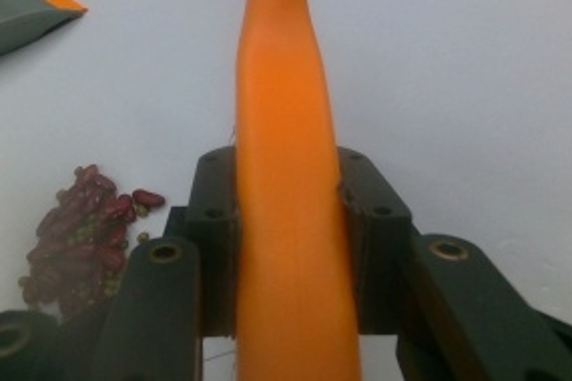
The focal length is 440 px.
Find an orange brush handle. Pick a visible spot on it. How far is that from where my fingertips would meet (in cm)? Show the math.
Where the fingertips would meet: pixel (274, 181), depth ≈ 11.2 cm
Orange brush handle: pixel (298, 341), depth ≈ 7.3 cm
Forward = object depth − fingertip depth = 7.3 − 11.2 = -3.9 cm
Right of the fingertips ≈ 0.1 cm
Down from the fingertips ≈ 2.5 cm
Straight-line distance = √(forward² + right² + down²) = √((-3.9)² + 0.1² + 2.5²) = 4.6 cm
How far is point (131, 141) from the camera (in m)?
0.23
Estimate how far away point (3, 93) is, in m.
0.27
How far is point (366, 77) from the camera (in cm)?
24.4
